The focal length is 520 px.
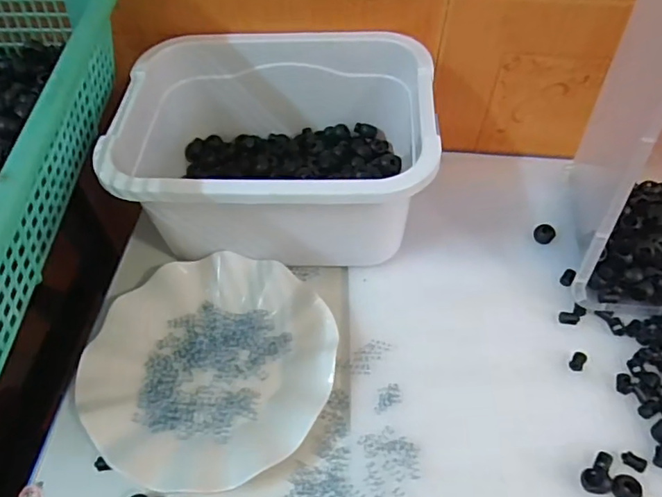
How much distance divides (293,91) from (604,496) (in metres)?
0.41

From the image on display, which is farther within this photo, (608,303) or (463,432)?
(608,303)

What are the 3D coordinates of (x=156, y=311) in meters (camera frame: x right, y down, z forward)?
(-0.143, 0.051, 0.424)

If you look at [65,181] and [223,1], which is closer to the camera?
[65,181]

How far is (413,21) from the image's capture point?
45.9 centimetres

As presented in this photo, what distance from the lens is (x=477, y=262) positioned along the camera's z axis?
1.510ft

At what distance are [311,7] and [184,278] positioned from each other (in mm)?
260

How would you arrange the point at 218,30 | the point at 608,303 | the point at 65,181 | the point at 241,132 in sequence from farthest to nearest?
1. the point at 241,132
2. the point at 218,30
3. the point at 608,303
4. the point at 65,181

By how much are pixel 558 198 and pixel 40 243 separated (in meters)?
0.44

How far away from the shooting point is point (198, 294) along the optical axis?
438 mm

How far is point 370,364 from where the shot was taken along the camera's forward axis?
0.40m

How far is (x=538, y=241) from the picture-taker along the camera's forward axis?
1.549 ft

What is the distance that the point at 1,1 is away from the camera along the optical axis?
0.44 m

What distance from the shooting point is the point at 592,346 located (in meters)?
0.41

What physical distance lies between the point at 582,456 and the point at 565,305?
121 millimetres

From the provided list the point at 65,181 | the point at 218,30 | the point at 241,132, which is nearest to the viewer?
the point at 65,181

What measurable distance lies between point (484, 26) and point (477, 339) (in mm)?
264

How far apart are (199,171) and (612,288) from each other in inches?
15.34

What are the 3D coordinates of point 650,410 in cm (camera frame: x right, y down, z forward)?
(22.8, 11.6, 37.9)

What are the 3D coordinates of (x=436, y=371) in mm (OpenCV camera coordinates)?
(79, 93, 398)

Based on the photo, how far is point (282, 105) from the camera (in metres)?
0.52

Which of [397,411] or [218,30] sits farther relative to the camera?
[218,30]

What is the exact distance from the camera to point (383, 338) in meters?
0.41
